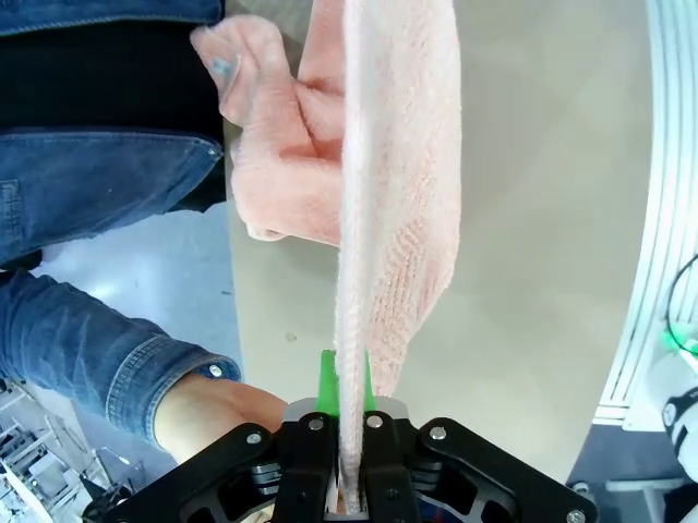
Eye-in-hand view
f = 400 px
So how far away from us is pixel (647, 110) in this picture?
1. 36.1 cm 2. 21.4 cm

1

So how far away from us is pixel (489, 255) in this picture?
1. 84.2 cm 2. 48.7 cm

2

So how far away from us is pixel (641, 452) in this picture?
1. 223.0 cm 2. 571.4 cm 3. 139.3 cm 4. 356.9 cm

3

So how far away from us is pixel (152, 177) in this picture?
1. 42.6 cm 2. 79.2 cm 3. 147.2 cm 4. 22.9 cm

1

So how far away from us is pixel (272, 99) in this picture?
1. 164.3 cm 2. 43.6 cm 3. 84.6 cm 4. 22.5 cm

2

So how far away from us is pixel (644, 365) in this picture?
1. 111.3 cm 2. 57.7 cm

2

